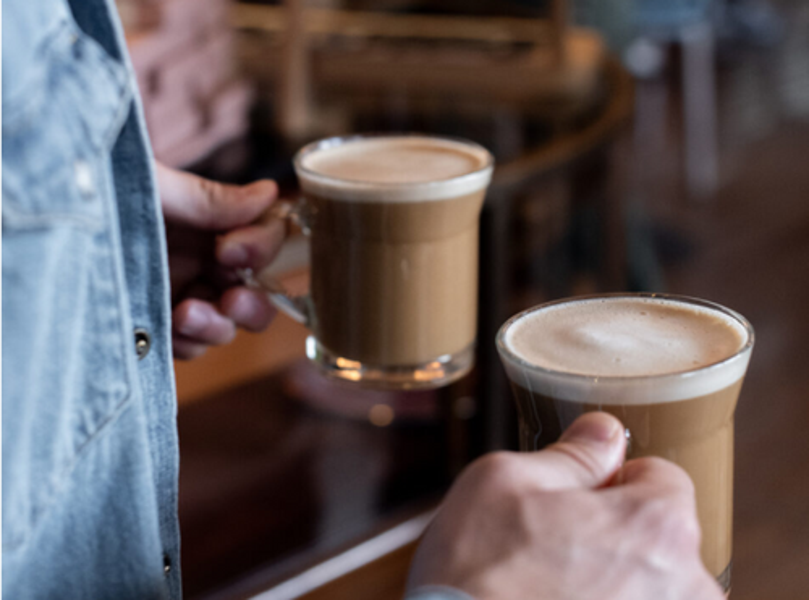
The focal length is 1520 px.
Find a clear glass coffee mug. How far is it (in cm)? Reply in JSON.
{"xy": [639, 392], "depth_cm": 49.6}
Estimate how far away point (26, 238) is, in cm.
47.2
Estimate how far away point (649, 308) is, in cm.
54.5
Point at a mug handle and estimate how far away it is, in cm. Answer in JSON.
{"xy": [271, 282], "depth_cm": 66.2}
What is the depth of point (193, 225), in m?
0.653
